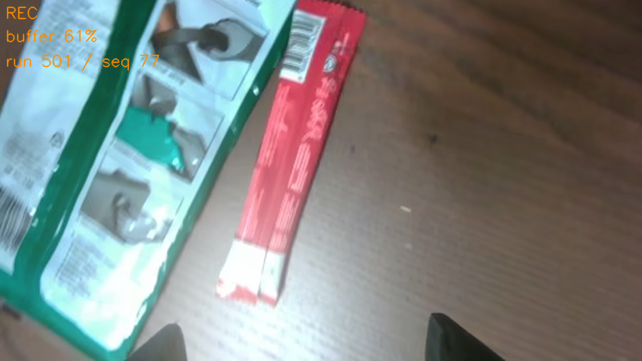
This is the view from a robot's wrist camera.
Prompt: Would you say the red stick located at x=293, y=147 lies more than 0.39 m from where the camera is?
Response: no

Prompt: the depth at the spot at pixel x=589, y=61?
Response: 0.193 m from the camera.

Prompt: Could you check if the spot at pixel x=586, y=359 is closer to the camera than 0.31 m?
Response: yes

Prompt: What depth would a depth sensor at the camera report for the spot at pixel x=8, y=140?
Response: Estimated at 0.237 m.

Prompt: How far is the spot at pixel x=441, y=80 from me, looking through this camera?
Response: Its depth is about 0.204 m.

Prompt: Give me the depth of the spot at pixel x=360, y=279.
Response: Roughly 0.218 m from the viewpoint.

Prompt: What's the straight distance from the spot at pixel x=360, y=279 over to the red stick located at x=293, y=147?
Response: Just about 0.074 m.

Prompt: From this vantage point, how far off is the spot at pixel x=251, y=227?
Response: It's 0.214 m away.

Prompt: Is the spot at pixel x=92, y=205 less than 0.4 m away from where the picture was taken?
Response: yes

